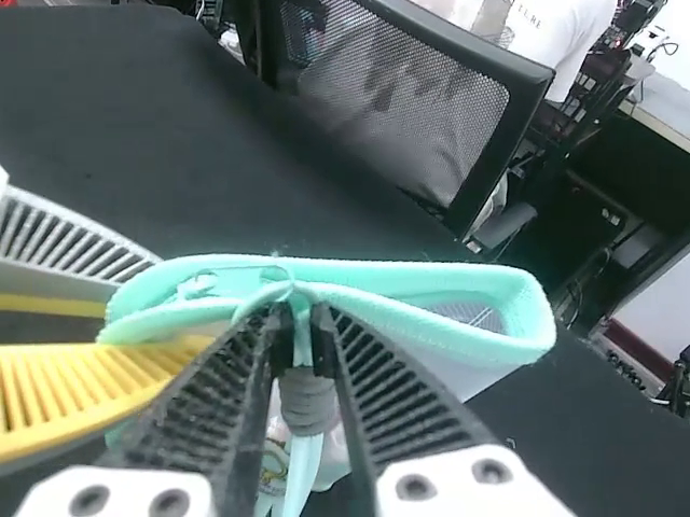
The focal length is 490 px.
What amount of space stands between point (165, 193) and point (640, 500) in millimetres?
445

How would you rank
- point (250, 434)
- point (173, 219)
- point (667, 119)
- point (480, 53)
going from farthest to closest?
point (667, 119), point (480, 53), point (173, 219), point (250, 434)

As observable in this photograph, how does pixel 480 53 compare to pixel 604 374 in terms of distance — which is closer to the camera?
pixel 604 374

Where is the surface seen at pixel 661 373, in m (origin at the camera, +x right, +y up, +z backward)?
(1.216, -0.459, -1.849)

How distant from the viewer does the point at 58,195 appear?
14.82 inches

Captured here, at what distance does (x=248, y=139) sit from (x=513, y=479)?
0.483 metres

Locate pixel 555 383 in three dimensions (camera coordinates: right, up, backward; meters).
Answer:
(0.185, -0.113, -0.420)

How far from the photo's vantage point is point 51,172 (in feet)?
1.280

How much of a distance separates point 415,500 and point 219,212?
14.79 inches

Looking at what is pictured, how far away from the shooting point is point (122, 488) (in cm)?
6.9

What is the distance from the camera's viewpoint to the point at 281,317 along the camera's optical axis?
0.113m

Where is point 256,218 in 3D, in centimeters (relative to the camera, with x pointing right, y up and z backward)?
(-7.4, 3.0, -43.5)

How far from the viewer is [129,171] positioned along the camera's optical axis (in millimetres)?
421

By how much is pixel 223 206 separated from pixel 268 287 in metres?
0.331

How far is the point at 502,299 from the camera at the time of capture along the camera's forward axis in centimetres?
14.4

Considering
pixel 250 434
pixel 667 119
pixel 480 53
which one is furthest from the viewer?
pixel 667 119

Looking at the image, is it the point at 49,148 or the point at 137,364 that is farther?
the point at 49,148

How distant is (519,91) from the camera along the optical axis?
572mm

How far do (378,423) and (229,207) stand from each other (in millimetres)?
368

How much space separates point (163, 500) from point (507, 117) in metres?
0.619

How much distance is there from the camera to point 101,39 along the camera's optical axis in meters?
0.555

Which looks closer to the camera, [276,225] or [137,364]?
[137,364]

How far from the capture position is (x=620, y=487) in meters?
0.368
